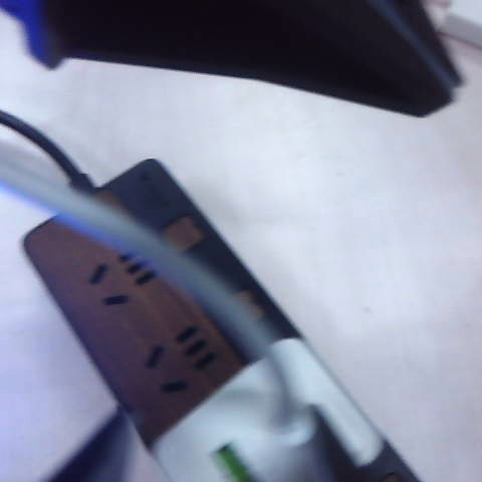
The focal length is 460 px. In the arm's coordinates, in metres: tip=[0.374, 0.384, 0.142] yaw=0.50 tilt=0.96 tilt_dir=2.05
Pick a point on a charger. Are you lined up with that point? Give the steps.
Charger: at (267, 423)
Spot straight below the gripper: (233, 424)
Error right in the image ≈ 0.012 m
Error up in the image ≈ 0.000 m
Image right, in the arm's axes = (cos(yaw), sin(yaw)) = (cos(0.50), sin(0.50)) = (0.878, 0.479)
Image up, in the arm's axes = (-sin(yaw), cos(yaw)) = (-0.479, 0.878)
Move = error right × image right + error up × image up = 0.012 × (0.878, 0.479) + 0.000 × (-0.479, 0.878) = (0.011, 0.006) m
Goal = tip + move = (0.374, 0.384) + (0.011, 0.006) = (0.385, 0.390) m
Distance to move = √(0.011² + 0.006²) = 0.013 m
Lined up (within 0.02 m)? 0.013 < 0.02, so yes
